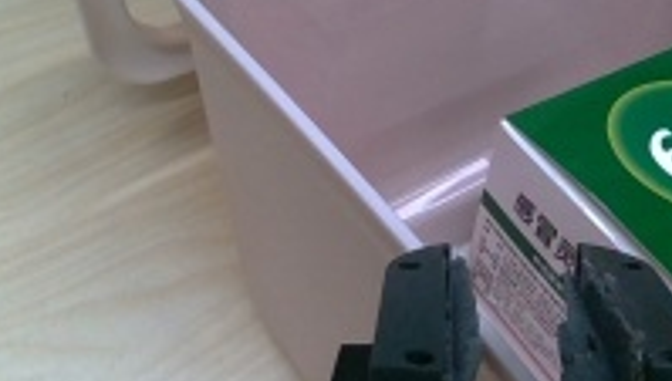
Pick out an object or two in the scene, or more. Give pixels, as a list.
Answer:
- box wall [295, 230]

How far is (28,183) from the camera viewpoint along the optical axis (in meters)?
0.289

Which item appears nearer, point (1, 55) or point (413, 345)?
point (413, 345)

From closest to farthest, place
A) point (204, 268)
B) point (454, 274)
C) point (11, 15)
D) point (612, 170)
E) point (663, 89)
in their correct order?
1. point (454, 274)
2. point (612, 170)
3. point (663, 89)
4. point (204, 268)
5. point (11, 15)

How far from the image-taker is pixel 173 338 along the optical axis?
0.244m

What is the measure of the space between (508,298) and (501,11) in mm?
95

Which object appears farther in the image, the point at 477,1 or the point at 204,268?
the point at 204,268

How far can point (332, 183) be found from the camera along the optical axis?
0.122 meters

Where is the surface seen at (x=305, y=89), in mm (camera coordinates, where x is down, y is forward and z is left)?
(-29, 221, 8)

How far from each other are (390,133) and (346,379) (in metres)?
0.175

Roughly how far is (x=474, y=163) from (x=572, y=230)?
102 millimetres

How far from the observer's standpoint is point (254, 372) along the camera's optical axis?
235mm

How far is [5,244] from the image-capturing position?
0.271 metres

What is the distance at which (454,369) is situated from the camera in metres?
0.080

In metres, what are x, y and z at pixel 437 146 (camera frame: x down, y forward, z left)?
(-0.016, 0.276, -0.039)

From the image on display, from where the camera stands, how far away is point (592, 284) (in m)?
0.092

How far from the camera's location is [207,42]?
0.146 meters
